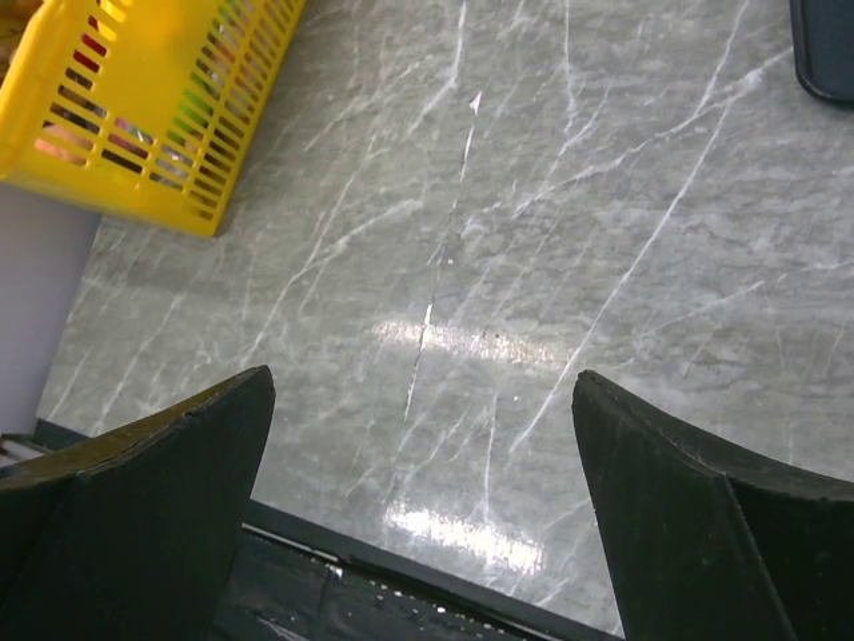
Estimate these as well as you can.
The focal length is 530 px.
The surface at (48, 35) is 23 centimetres above the table.
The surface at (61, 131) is 19 centimetres above the table.
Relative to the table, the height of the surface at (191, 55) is 12 centimetres.
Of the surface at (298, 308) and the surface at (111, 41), the surface at (298, 308) is lower.
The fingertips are 28 centimetres off the table.
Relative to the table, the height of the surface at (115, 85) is 17 centimetres.
